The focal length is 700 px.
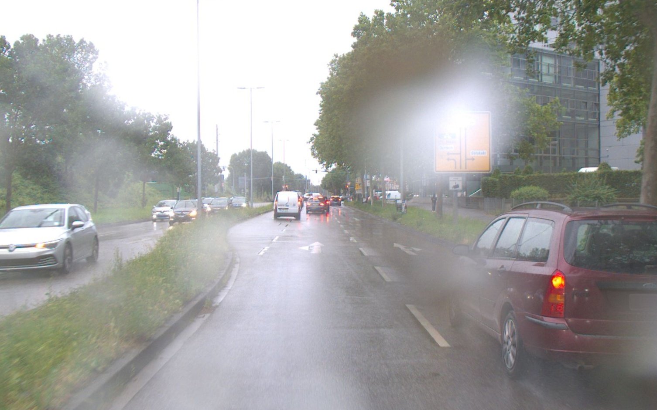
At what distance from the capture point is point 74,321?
6.46m

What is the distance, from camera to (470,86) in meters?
36.4

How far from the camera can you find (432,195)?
3221cm

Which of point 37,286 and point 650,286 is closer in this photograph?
point 650,286

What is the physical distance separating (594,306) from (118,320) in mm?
4378

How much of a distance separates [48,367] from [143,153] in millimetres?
50172

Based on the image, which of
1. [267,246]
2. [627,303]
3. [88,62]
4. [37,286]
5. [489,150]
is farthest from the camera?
[88,62]

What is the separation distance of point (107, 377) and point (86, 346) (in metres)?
0.32

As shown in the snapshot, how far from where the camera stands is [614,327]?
16.3ft

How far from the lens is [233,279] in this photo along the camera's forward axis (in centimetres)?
1316

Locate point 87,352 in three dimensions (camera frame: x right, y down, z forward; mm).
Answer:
(-1887, 1100, 5527)

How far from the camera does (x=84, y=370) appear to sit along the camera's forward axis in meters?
5.36

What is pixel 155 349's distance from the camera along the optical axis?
6815 mm

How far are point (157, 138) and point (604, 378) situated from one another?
6449cm

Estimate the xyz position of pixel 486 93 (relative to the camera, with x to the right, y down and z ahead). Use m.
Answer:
(7.94, -5.36, 35.43)

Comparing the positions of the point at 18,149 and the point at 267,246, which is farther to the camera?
the point at 18,149

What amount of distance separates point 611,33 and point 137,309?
54.6 ft

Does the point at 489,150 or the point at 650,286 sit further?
the point at 489,150

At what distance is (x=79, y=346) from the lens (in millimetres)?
5675

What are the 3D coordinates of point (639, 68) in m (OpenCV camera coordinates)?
(7.48, -3.13, 16.91)

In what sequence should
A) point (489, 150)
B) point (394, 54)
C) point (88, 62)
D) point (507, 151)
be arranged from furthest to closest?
point (88, 62), point (507, 151), point (394, 54), point (489, 150)

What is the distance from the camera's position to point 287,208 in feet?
151

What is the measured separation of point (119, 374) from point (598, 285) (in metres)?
3.79
